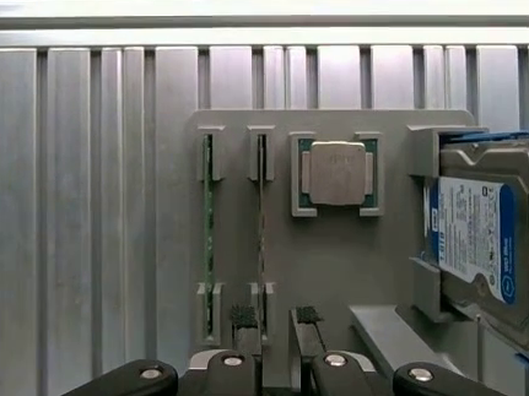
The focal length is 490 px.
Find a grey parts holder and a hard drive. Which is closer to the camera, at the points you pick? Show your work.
Grey parts holder: pixel (338, 256), depth ≈ 34.6 cm
Hard drive: pixel (519, 261), depth ≈ 22.6 cm
Comparison: 22.6 < 34.6
Closer to the camera: hard drive
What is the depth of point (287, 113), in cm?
35.0
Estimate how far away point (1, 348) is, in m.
0.35
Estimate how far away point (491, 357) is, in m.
0.35
